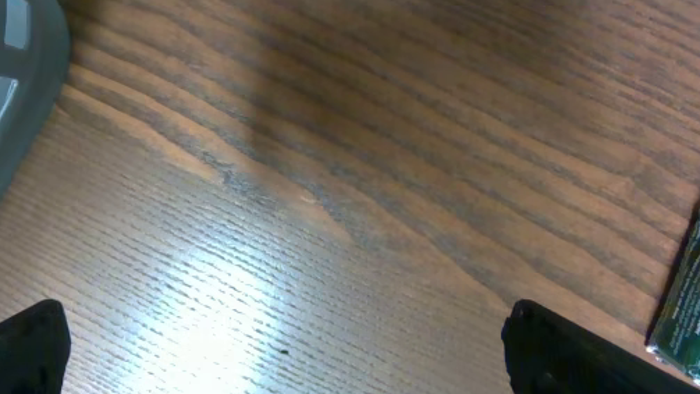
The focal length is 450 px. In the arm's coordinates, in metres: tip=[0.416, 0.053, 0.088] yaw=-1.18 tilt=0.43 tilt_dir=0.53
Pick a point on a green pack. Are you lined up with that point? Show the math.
Green pack: pixel (685, 345)
Spot straight below the gripper: (294, 240)
Error right in the picture ≈ 0.150 m
Error up in the picture ≈ -0.034 m
Picture right, in the arm's axes = (cos(yaw), sin(yaw)) = (cos(-1.18), sin(-1.18)) = (0.381, -0.925)
Picture up, in the arm's axes = (-sin(yaw), cos(yaw)) = (0.925, 0.381)
Move = error right × picture right + error up × picture up = 0.150 × (0.381, -0.925) + (-0.034) × (0.925, 0.381) = (0.026, -0.152) m
New position = tip + move = (0.416, 0.053) + (0.026, -0.152) = (0.442, -0.099) m
Length of the move = √(0.026² + (-0.152)²) = 0.154 m
Lined up (within 0.02 m)? 0.154 ≥ 0.02, so no
